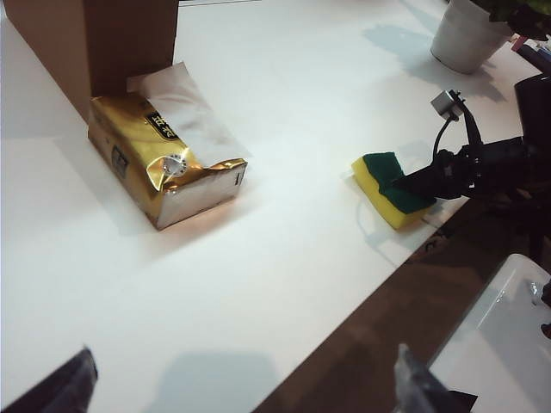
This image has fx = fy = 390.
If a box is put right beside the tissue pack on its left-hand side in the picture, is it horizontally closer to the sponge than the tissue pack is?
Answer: no
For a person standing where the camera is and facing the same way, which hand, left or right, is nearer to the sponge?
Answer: right
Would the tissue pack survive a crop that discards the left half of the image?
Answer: no
